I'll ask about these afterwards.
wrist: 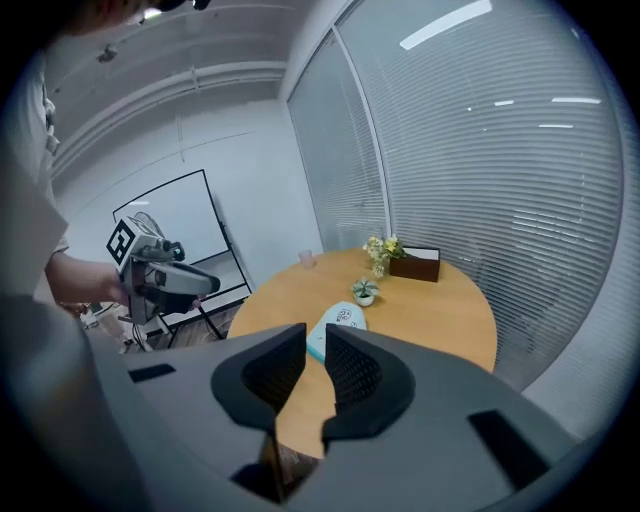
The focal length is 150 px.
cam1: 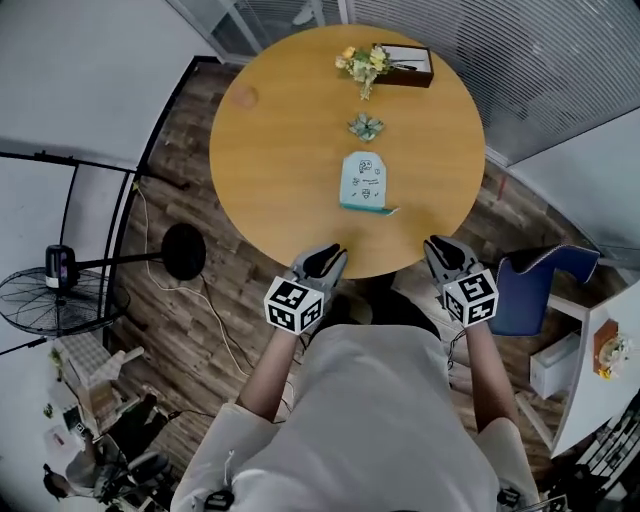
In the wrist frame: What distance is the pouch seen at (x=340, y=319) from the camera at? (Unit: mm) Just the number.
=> 424
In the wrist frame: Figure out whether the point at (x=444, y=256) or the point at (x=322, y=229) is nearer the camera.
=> point at (x=444, y=256)
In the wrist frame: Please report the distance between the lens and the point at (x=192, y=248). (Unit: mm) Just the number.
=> 1369
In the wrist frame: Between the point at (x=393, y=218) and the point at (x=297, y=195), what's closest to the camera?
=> point at (x=393, y=218)
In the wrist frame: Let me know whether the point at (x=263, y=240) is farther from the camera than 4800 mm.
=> No
